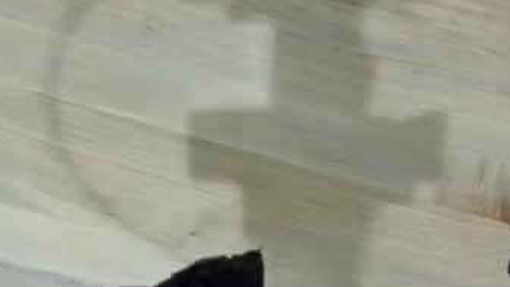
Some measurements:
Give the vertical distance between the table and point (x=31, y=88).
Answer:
0 mm
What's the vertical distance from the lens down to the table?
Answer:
421 mm
